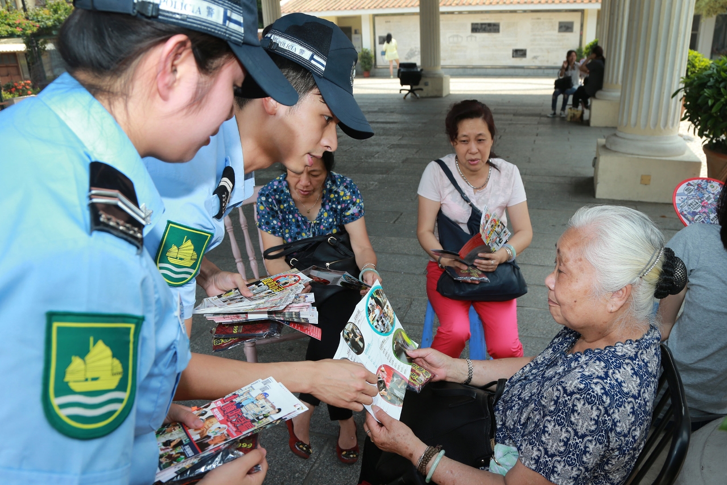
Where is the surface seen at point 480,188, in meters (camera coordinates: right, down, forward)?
(0.69, -0.32, 3.10)

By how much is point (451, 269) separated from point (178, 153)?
1.97m

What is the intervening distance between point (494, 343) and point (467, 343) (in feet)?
2.24

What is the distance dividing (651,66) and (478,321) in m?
4.91

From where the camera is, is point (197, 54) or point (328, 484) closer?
point (197, 54)

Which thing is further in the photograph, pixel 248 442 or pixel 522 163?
pixel 522 163

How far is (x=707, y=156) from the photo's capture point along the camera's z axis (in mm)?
5434

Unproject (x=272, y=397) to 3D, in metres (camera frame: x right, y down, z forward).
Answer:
(-0.25, 0.42, 1.45)

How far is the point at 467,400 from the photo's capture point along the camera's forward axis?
191cm

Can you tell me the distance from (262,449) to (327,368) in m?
0.37

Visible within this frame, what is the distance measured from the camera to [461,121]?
307 cm

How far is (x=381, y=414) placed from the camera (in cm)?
175

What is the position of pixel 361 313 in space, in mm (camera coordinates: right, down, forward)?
(-7, 241, 1806)

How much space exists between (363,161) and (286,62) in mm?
6590

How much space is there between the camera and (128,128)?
895mm

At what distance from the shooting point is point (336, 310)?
260cm

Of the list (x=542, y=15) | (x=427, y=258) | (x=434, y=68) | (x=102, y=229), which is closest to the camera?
(x=102, y=229)

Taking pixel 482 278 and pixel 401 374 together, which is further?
pixel 482 278

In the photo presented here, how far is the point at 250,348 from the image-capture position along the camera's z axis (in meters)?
2.86

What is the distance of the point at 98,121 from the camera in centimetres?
83

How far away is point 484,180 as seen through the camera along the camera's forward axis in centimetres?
311

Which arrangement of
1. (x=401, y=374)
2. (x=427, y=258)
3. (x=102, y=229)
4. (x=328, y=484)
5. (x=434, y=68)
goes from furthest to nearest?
(x=434, y=68)
(x=427, y=258)
(x=328, y=484)
(x=401, y=374)
(x=102, y=229)

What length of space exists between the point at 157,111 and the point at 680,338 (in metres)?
1.97
